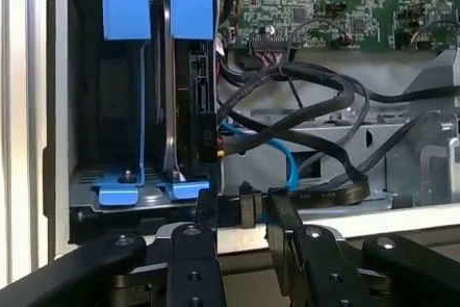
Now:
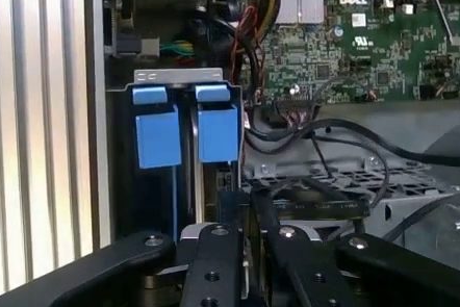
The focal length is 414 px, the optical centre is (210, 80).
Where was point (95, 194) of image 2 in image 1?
[52, 56]
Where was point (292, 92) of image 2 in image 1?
[268, 33]
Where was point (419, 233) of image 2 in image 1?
[401, 155]
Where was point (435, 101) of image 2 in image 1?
[409, 52]
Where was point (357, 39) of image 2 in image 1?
out of view
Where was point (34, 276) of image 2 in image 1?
out of view
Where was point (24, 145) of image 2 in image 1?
out of view
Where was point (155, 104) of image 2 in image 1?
out of view
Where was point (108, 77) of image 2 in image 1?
out of view
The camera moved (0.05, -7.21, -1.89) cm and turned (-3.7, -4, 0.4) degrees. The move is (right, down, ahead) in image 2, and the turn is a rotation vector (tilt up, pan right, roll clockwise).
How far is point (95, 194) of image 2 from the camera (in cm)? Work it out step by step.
Same point in image 1: (52, 56)
Lens distortion: small
Corrected for the turn = (52, 56) rotated by (3.7, 4, -0.4) degrees = (83, 31)
Parallax in y = 31 - 194 = -163 px
Pixels from centre = 31 - 80 = -49 px
Depth = (focal length × move down - pixels from centre × move ahead) / parallax = (414 × (-7.21) - (-49) × (-1.89)) / (-163) = (-2984.94 - 92.61) / (-163) = -3077.55 / (-163) = 18.9 cm
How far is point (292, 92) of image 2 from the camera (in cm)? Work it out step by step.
Same point in image 1: (268, 33)
Lens distortion: small
Corrected for the turn = (268, 33) rotated by (3.7, 4, -0.4) degrees = (298, 4)
Parallax in y = 4 - 92 = -88 px
Pixels from centre = 4 - 80 = -76 px
Depth = (focal length × move down - pixels from centre × move ahead) / parallax = (414 × (-7.21) - (-76) × (-1.89)) / (-88) = (-2984.94 - 143.64) / (-88) = -3128.58 / (-88) = 35.6 cm
